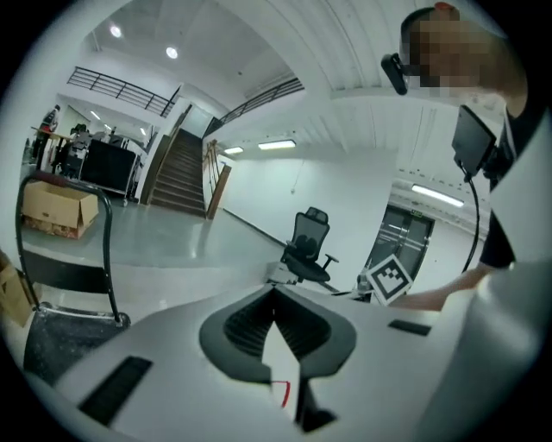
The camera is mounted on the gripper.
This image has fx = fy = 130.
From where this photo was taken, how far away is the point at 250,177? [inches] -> 163.8 inches.
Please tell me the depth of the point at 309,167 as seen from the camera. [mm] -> 2825 millimeters.
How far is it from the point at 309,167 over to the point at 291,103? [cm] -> 141.9 centimeters.
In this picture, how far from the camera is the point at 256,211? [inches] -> 144.7 inches.
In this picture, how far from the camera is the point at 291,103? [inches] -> 69.1 inches.
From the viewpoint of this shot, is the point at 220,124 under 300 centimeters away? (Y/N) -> N.
